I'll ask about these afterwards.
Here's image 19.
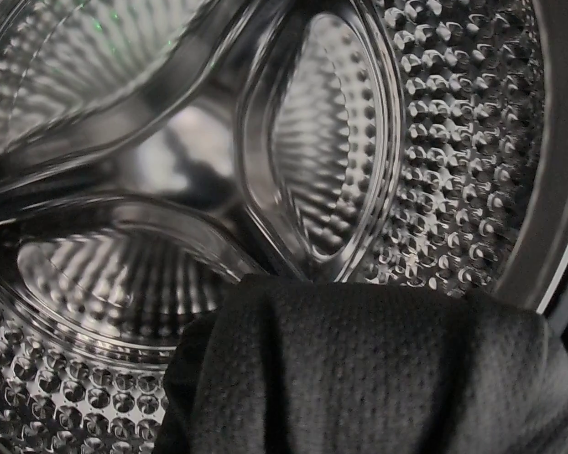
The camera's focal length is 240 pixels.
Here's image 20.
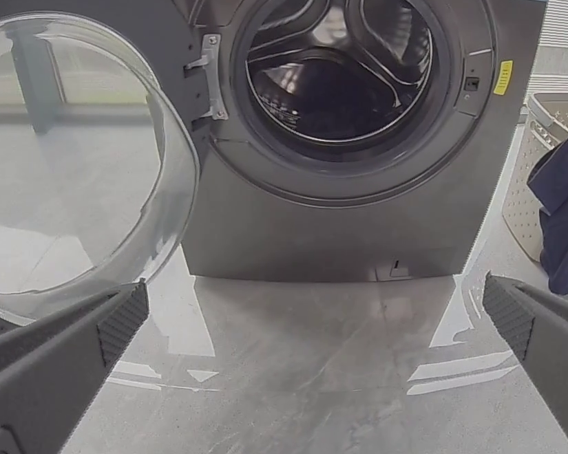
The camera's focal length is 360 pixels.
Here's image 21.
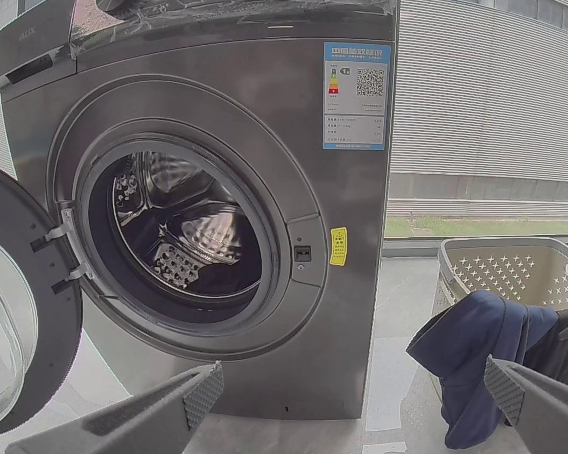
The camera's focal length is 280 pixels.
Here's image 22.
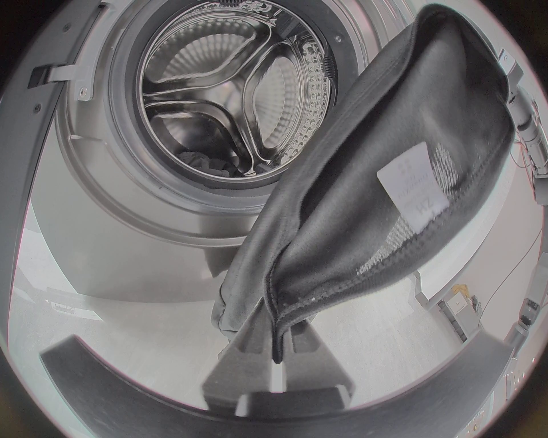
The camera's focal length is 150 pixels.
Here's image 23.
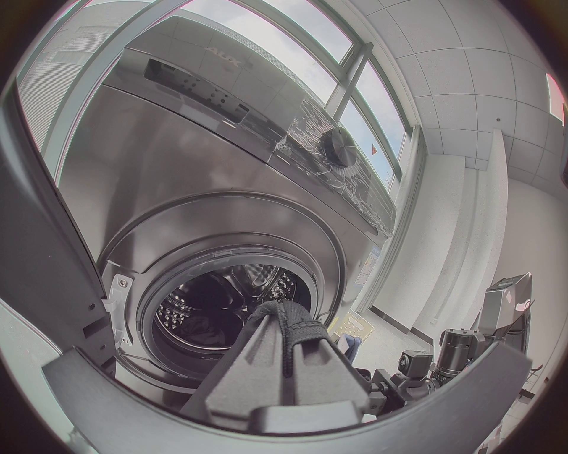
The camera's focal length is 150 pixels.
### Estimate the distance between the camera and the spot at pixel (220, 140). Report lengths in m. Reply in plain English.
Around 0.132 m.

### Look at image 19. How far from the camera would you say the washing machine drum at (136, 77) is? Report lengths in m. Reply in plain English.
0.147 m.

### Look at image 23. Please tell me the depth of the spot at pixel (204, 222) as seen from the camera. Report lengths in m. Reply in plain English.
0.154 m or so.

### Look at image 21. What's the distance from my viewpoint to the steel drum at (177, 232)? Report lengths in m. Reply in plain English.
0.661 m.

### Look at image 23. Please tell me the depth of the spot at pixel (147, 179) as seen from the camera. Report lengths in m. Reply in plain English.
Estimated at 0.111 m.

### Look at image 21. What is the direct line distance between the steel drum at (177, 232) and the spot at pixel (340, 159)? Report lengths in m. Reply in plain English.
About 0.489 m apart.

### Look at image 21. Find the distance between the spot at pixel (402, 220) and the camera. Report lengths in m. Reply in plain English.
Around 1.142 m.

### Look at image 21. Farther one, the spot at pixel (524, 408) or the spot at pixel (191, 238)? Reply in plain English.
The spot at pixel (191, 238) sits farther back.

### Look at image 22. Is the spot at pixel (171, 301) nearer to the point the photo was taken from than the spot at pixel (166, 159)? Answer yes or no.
no

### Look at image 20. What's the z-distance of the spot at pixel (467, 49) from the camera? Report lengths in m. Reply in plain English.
0.420 m or so.

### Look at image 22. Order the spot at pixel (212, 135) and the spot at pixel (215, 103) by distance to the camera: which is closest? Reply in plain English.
That's the spot at pixel (215, 103).

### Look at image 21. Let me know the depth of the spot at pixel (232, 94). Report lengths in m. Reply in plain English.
Estimated at 0.283 m.

